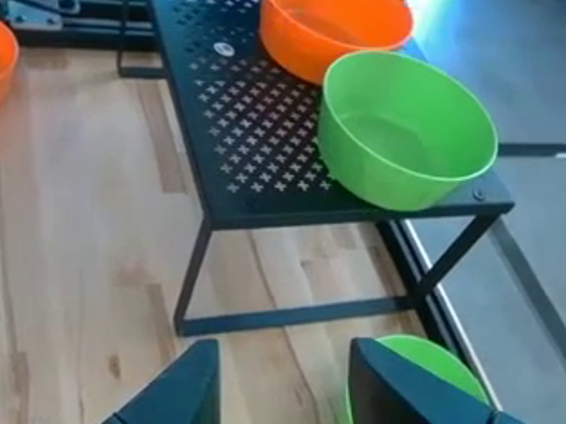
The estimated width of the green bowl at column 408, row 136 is 4.5 inches.
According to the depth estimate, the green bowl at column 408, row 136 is 16.7 inches from the camera.
